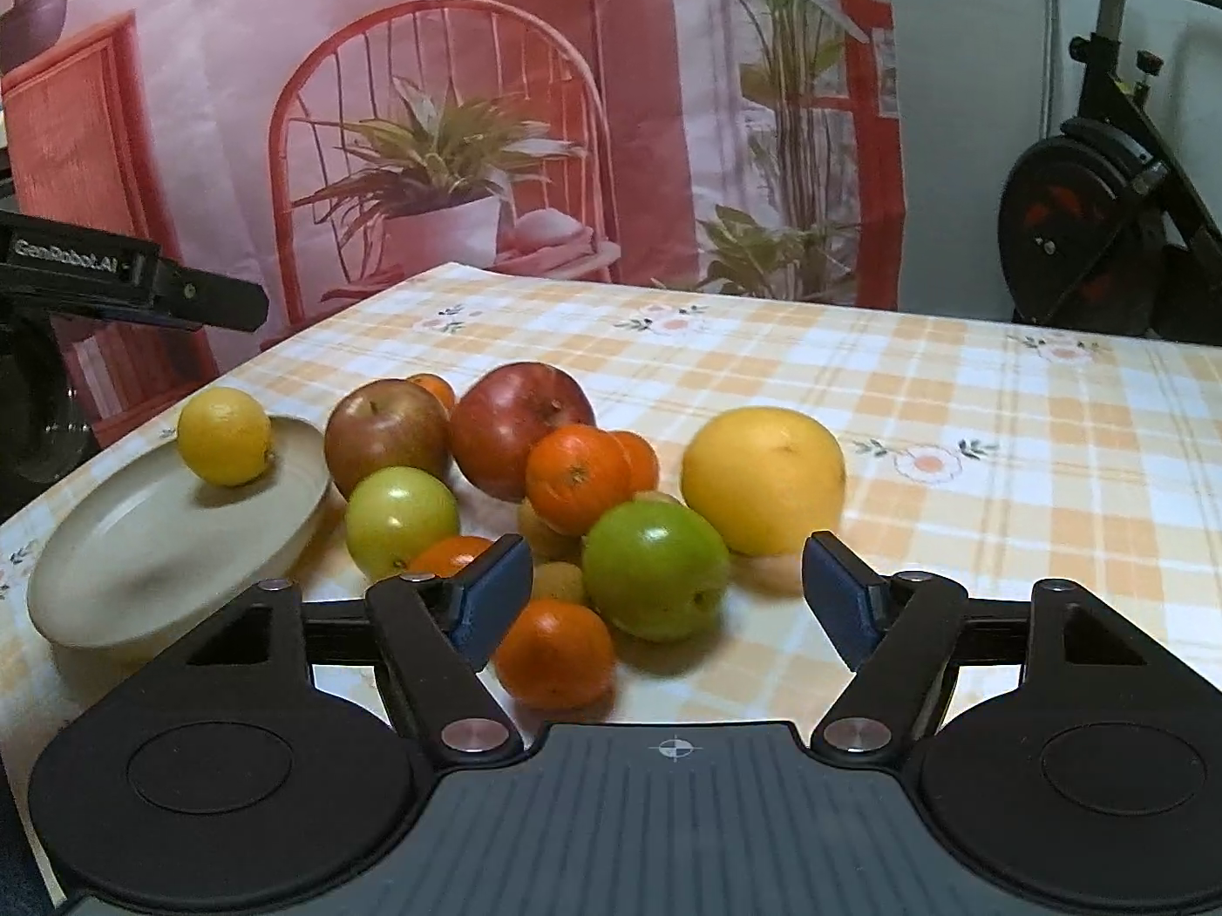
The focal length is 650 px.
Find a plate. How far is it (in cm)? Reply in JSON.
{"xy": [157, 547], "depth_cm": 26.0}
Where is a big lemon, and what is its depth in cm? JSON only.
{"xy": [763, 473], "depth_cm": 21.1}
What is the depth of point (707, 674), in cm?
19.3
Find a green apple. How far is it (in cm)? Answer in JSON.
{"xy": [655, 567], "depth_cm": 19.1}
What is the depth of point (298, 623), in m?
0.072
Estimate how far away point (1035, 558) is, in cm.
21.3
